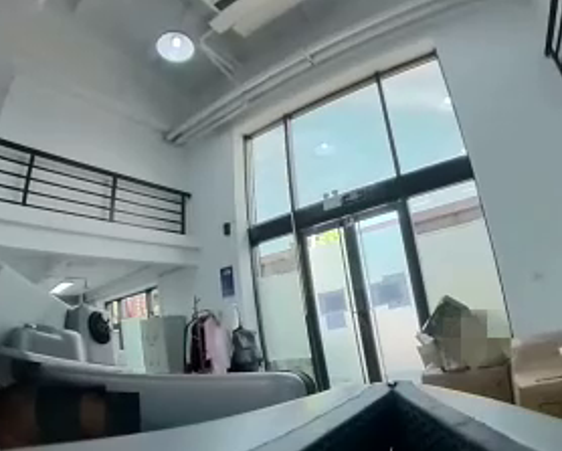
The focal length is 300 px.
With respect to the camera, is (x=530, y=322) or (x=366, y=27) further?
(x=366, y=27)

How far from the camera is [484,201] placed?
269.9cm

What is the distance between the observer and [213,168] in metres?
5.465

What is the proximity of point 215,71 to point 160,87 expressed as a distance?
1.048 meters

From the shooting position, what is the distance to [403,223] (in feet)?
11.412

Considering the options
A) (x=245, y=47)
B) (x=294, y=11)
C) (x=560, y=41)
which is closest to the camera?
(x=560, y=41)

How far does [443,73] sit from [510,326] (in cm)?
315.7

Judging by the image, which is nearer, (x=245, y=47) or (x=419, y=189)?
(x=419, y=189)

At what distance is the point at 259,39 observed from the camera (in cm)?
498.0

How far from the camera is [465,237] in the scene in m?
2.975

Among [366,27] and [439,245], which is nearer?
[439,245]

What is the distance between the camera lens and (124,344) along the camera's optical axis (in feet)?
22.827

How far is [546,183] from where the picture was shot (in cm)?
227.5

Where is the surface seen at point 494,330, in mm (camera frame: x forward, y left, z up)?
(2596, -2193, -1153)

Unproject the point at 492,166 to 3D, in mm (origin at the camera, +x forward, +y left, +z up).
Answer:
(2686, -2185, 664)

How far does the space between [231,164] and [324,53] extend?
7.449ft

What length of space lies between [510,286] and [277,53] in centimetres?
481.5

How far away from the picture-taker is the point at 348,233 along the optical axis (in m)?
3.963

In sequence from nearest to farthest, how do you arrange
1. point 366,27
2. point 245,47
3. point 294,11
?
point 366,27, point 294,11, point 245,47

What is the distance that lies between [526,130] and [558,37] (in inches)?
42.82

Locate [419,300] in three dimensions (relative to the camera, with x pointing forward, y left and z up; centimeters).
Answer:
(320.2, -155.0, -87.8)

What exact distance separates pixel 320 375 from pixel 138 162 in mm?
4370

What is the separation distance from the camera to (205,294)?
16.695 ft
